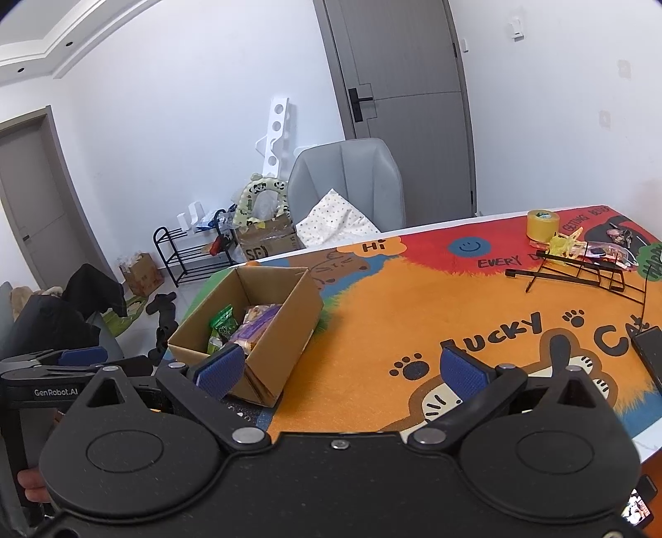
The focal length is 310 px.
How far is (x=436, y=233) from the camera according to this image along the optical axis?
71.7 centimetres

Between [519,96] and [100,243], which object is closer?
[519,96]

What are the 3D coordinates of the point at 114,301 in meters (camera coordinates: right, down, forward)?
(-1.262, 0.160, 1.397)

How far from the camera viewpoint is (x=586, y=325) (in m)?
0.371

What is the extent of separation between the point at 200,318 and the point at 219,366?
0.402 meters

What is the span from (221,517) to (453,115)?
2262mm

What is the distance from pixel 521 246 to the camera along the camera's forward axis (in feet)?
1.930

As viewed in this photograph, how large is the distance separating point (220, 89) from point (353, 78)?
35.82 inches

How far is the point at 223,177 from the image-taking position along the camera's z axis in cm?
210.1

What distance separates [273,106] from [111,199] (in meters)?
1.688

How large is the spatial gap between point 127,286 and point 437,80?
10.378ft

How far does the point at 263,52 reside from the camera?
163.0 cm

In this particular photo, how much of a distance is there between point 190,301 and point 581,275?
2.333 m

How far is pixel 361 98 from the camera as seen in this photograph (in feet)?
5.932

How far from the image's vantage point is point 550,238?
567 millimetres

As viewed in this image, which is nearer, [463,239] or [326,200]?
[463,239]

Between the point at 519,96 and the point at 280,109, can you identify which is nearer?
the point at 519,96

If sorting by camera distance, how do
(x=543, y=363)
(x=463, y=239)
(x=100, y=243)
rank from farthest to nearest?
(x=100, y=243) > (x=463, y=239) > (x=543, y=363)

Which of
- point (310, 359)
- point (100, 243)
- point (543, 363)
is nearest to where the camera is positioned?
point (543, 363)

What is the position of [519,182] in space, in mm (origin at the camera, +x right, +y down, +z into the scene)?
(928, -469, 1362)

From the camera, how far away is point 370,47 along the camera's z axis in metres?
1.612

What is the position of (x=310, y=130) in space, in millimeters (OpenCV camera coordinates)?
(-202, -964, 1934)

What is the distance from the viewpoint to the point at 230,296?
0.534 meters
